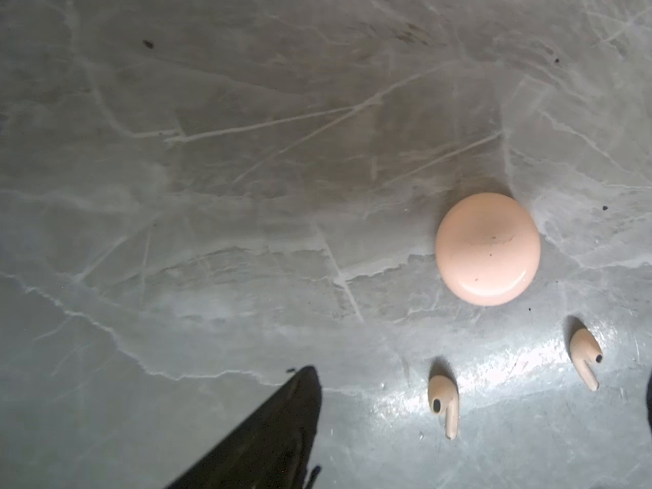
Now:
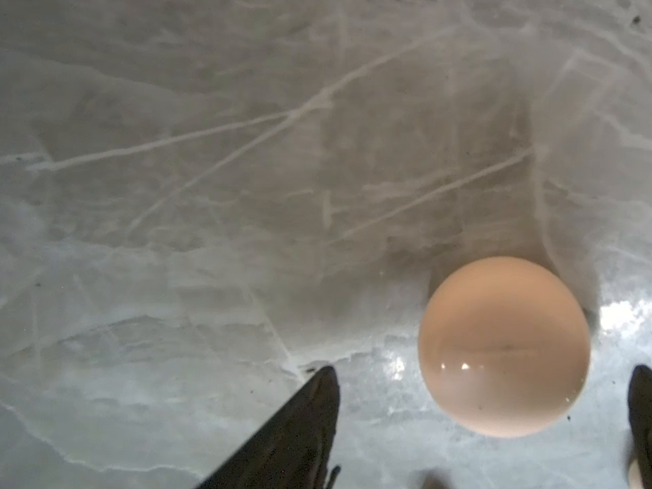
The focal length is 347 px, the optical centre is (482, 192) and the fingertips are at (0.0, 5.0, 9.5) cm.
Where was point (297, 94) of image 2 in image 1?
[360, 95]
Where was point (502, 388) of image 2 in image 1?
[489, 265]
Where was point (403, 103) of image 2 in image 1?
[425, 102]
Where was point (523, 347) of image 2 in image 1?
[502, 240]
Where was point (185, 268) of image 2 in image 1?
[270, 210]
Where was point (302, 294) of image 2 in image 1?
[353, 226]
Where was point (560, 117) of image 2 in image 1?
[518, 112]
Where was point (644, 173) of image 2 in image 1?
[566, 146]
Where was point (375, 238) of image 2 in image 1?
[405, 187]
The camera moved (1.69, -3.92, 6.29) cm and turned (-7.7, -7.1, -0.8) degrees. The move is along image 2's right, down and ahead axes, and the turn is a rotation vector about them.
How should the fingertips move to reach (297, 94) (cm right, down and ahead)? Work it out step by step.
Same point in image 1: (360, 95)
Lens distortion: small
Corrected for the turn = (360, 95) rotated by (7.7, 7.1, 0.8) degrees = (404, 45)
Shift in x = 404 - 297 = 107 px
Pixels from centre = 404 - 482 = -78 px
Depth = (focal length * move right - pixels from centre * move ahead) / shift = (347 * 1.69 - (-78) * 6.29) / 107 = (586.43 - (-490.62)) / 107 = 1077.05 / 107 = 10.1 cm
Right of the camera: about -5.4 cm
Down from the camera: about -2.7 cm
From the fingertips = (right, down, depth) - fingertips = (-5.4, -2.7, 10.1) - (0.0, 5.0, 9.5) = (-5.4, -7.7, 0.6) cm
Between the fingers? no
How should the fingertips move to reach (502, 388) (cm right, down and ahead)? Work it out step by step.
Same point in image 1: (489, 265)
Lens distortion: small
Corrected for the turn = (489, 265) rotated by (7.7, 7.1, 0.8) degrees = (531, 218)
Shift in y = 218 - 388 = -170 px
Pixels from centre = 218 - 192 = 26 px
Depth = (focal length * move down - pixels from centre * move ahead) / shift = (347 * (-3.92) - 26 * 6.29) / (-170) = (-1360.24 - 163.54) / (-170) = -1523.78 / (-170) = 9.0 cm
Right of the camera: about 0.5 cm
Down from the camera: about 4.7 cm
From the fingertips = (right, down, depth) - fingertips = (0.5, 4.7, 9.0) - (0.0, 5.0, 9.5) = (0.5, -0.3, -0.5) cm
Between the fingers? yes
